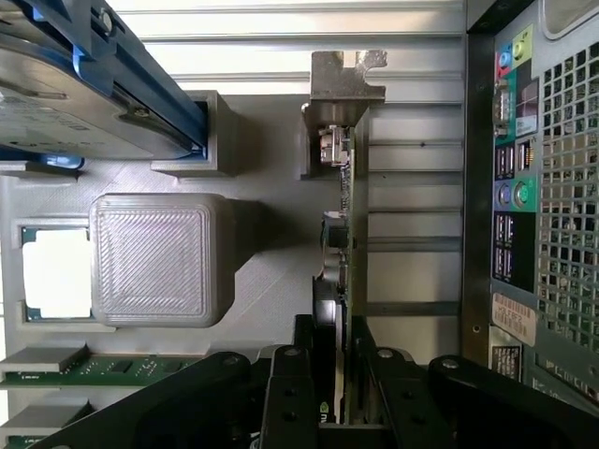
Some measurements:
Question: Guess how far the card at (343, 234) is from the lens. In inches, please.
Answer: It's about 5.7 inches away.

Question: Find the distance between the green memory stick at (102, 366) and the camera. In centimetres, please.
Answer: About 20.9 centimetres from the camera.

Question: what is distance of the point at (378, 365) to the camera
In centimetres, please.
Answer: 10.3 centimetres, roughly.

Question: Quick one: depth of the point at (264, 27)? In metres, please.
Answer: Roughly 0.218 metres.

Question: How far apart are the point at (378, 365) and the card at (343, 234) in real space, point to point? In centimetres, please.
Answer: Approximately 5.5 centimetres.

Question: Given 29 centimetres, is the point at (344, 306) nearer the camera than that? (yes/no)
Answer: yes

